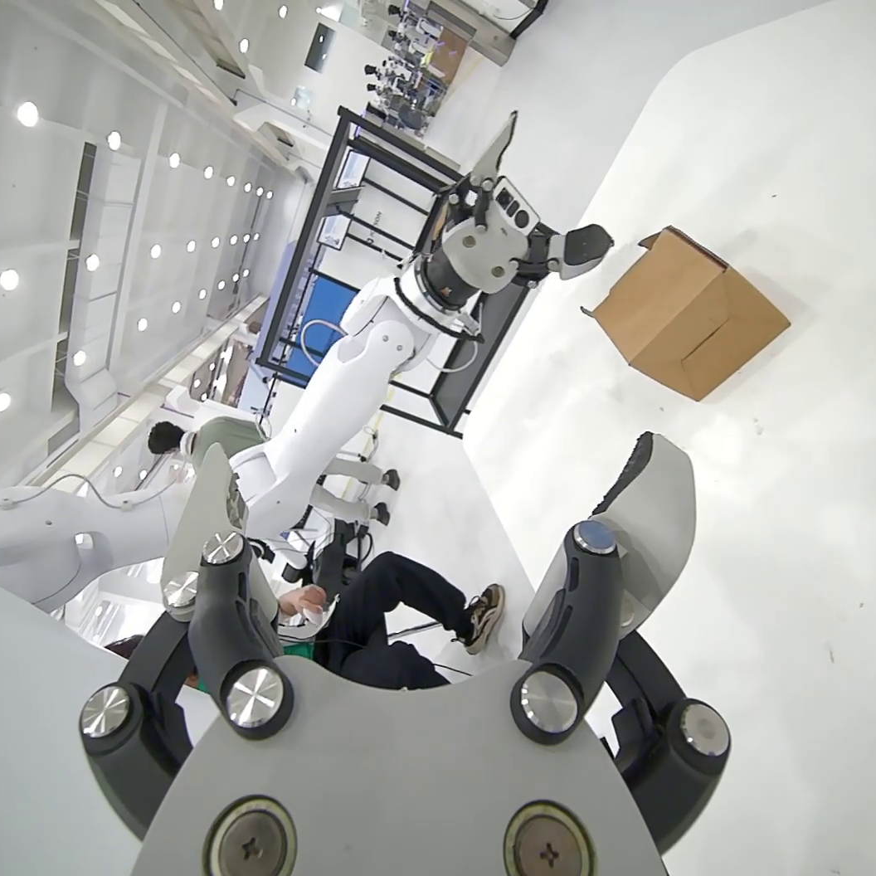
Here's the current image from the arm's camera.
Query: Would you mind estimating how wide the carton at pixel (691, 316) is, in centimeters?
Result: From the image, the width of the carton at pixel (691, 316) is estimated at 11.6 centimeters.
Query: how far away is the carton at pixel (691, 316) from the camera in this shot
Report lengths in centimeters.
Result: The carton at pixel (691, 316) sits 26.8 centimeters from the camera.
